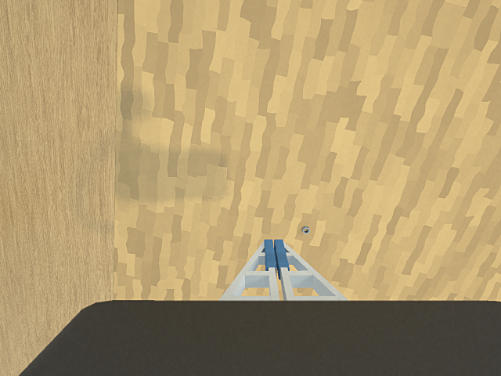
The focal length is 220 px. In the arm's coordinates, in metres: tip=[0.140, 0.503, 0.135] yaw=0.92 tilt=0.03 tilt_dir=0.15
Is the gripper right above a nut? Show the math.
Nut: pixel (305, 232)
Going straight down, the gripper lands at: (261, 178)
Error right in the picture ~ 0.063 m
Error up in the picture ~ -0.080 m
Picture right, in the arm's axes = (cos(yaw), sin(yaw)) = (cos(0.92), sin(0.92)) = (0.606, 0.796)
Picture up, in the arm's axes = (-sin(yaw), cos(yaw)) = (-0.796, 0.606)
Move = error right * picture right + error up * picture up = 0.063 * (0.606, 0.796) + (-0.080) * (-0.796, 0.606) = (0.102, 0.002) m
New position = tip + move = (0.140, 0.503) + (0.102, 0.002) = (0.242, 0.505) m
Distance to move = sqrt(0.102**2 + 0.002**2) = 0.102 m
Lined up (within 0.02 m)? 0.102 >= 0.02, so no
